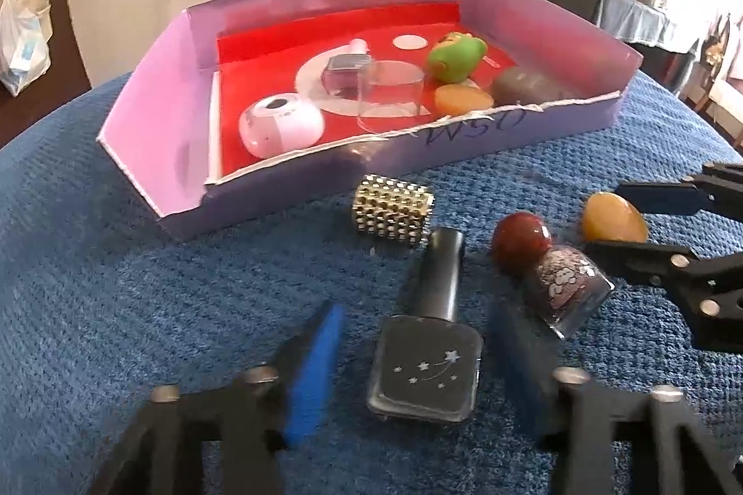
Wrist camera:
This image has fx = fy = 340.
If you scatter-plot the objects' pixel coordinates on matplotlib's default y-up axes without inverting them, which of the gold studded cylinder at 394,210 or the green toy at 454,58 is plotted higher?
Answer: The gold studded cylinder
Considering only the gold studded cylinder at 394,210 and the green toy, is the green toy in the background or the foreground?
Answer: The background
